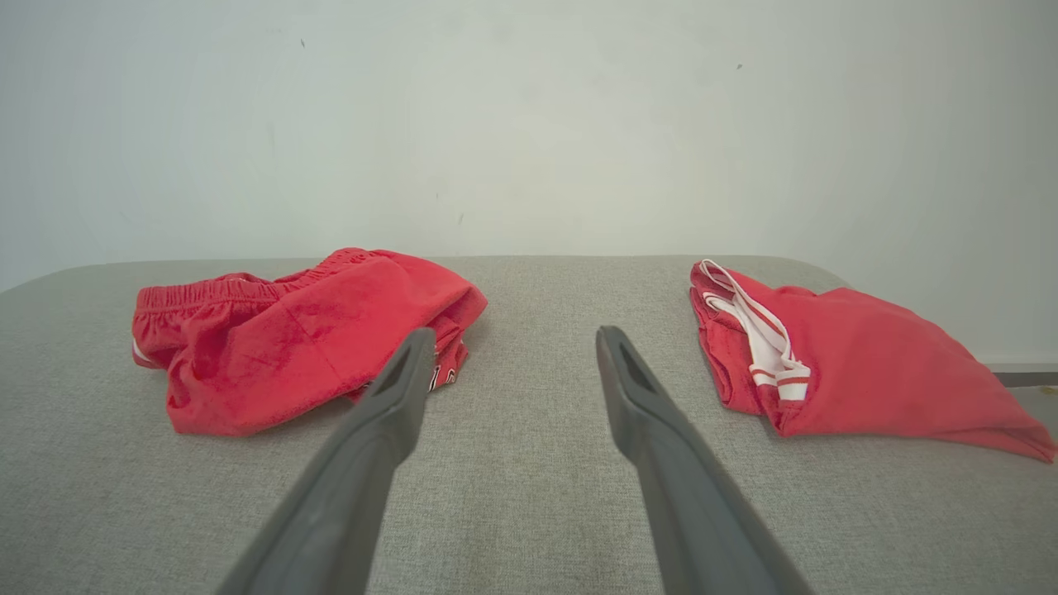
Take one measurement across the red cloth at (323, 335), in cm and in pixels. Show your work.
True size ≈ 20.0 cm
Endpoints: (164, 367), (485, 304)
Size in the image = √((485 − 164)² + (367 − 304)²) = 327 px
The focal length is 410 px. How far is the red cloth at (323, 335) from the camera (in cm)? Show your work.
Depth = focal length × true size ÷ size in the image = 410 × 20.0 ÷ 327 = 25.1 cm
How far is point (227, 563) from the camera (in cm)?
18.8
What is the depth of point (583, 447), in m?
0.24
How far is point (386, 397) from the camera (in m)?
0.08
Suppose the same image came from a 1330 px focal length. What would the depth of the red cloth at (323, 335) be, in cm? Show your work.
Depth = focal length × true size ÷ size in the image = 1330 × 20.0 ÷ 327 = 81.3 cm
